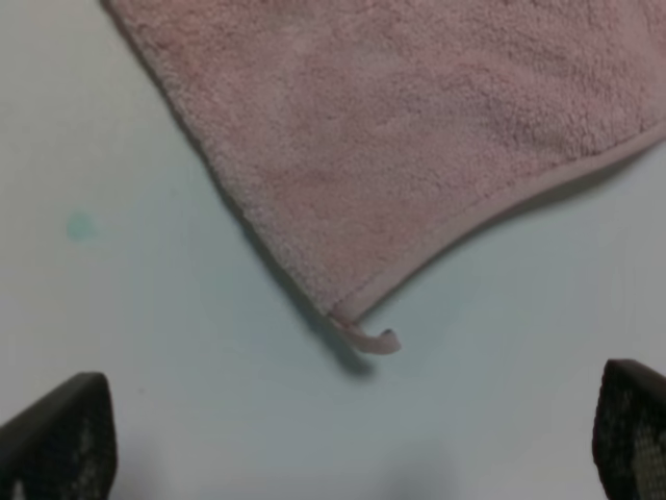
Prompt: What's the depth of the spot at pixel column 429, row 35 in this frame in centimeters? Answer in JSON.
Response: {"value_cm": 19.5}

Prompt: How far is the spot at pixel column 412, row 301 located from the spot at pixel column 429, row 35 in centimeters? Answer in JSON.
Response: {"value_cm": 8.5}

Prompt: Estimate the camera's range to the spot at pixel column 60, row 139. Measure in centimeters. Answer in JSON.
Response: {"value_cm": 18.2}

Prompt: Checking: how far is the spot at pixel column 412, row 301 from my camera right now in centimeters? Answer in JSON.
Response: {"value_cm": 21.5}

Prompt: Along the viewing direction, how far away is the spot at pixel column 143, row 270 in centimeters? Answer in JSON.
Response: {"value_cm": 19.2}

